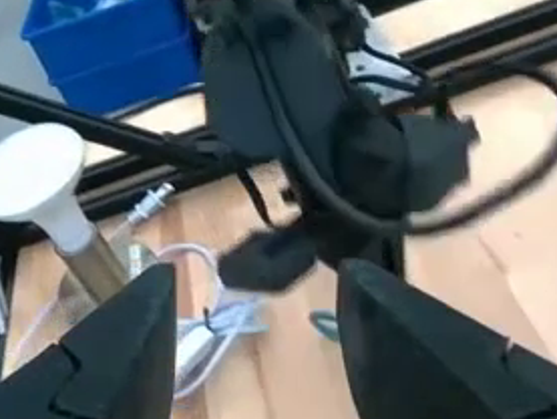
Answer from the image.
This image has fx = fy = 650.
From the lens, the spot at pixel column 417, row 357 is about 78 mm away.
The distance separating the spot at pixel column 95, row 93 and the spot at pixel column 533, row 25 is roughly 1904 mm.
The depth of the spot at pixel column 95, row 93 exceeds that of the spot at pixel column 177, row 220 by 1680 mm.
